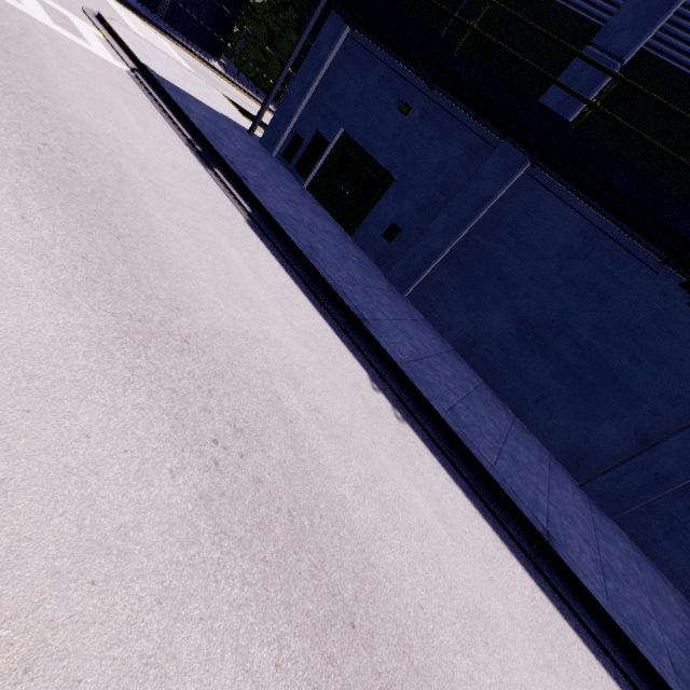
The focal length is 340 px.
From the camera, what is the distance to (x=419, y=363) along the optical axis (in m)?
7.64

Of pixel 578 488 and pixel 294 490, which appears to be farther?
pixel 578 488

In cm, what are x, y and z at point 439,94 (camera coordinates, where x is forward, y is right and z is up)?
(1034, 283, 752)

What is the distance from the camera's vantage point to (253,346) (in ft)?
15.3

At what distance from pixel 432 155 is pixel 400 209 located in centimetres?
177

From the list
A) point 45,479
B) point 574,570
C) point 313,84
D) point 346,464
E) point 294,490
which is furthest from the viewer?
point 313,84

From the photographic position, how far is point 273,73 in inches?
1250

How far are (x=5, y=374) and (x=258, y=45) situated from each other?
36.3 metres

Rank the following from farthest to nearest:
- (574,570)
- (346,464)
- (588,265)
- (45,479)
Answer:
(588,265), (574,570), (346,464), (45,479)

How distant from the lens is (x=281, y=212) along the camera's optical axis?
8.95m

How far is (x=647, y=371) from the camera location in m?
8.23

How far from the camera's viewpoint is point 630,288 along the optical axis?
27.2 ft

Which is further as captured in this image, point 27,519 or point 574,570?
point 574,570

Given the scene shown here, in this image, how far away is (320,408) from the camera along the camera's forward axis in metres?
4.66

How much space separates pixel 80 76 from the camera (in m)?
7.40

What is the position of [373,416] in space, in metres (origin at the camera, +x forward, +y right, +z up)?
(5.38, 0.45, -1.12)

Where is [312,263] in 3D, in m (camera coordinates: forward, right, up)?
(7.68, -0.73, 1.81)

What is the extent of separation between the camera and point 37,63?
6484mm

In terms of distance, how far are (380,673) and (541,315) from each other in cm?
893

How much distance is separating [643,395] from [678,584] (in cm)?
452

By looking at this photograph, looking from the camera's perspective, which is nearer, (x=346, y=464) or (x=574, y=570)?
(x=346, y=464)

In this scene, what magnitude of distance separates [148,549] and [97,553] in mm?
291

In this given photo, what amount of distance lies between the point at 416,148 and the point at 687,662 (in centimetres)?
1301
